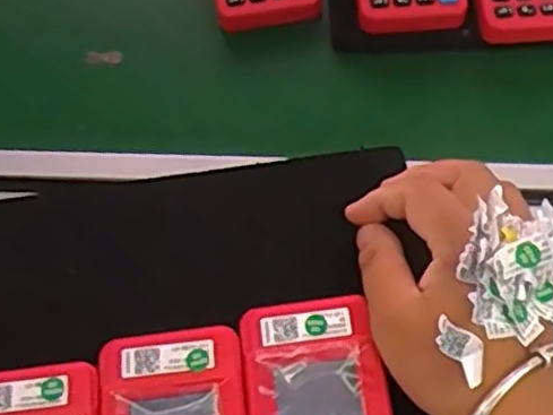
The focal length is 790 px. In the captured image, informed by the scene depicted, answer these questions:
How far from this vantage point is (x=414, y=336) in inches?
12.60

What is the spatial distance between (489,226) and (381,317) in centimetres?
6.4

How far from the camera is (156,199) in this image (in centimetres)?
41.1

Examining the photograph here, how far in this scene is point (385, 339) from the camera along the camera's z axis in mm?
334

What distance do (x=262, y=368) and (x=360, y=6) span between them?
206 millimetres

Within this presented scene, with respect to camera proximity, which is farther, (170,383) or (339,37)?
(339,37)

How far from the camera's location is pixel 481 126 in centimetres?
47.2

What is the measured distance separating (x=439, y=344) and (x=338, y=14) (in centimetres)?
21.7

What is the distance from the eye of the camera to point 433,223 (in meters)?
0.33

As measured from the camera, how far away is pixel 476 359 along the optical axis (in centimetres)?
29.8

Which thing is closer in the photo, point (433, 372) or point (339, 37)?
point (433, 372)

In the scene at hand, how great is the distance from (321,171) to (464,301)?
0.12 m

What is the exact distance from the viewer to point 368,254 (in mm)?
359

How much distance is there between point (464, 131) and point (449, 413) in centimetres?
21.2

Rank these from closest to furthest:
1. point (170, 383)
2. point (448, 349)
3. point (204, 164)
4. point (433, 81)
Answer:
point (448, 349)
point (170, 383)
point (204, 164)
point (433, 81)

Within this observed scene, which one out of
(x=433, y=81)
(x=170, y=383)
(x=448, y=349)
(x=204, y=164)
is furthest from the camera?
(x=433, y=81)

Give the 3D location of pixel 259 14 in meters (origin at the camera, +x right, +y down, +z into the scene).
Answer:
(-0.009, -0.112, 0.449)

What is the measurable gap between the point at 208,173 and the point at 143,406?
125 millimetres

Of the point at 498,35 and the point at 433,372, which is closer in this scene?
the point at 433,372

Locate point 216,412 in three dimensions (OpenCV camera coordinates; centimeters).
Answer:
(-2.5, 8.5, 33.5)

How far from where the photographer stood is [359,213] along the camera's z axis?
1.226 ft

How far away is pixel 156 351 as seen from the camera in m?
0.34

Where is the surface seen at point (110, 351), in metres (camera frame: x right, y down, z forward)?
(-0.071, 0.061, 0.347)
